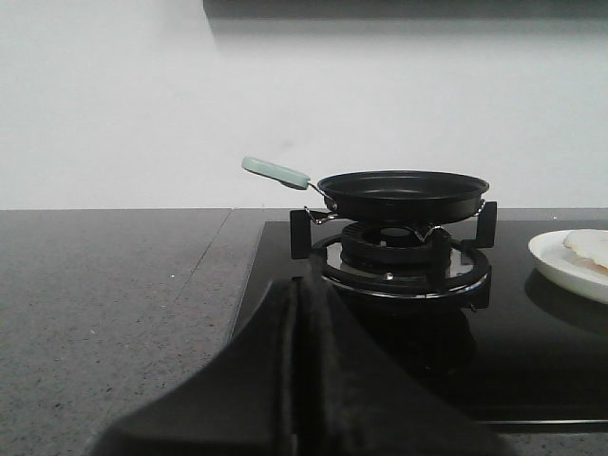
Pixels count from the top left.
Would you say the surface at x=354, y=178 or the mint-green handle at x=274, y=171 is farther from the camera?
the surface at x=354, y=178
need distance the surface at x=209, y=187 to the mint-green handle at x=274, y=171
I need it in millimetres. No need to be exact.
about 384 millimeters
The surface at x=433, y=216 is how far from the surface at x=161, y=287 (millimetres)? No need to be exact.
about 257 millimeters
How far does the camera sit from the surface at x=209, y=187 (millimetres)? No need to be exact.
about 738 millimeters
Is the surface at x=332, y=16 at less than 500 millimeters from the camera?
no
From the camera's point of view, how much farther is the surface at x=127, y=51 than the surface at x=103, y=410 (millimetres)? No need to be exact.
about 412 millimeters
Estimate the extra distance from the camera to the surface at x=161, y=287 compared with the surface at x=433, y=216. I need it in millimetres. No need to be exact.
about 60 millimeters
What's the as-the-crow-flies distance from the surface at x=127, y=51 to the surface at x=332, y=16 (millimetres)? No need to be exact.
about 300 millimeters
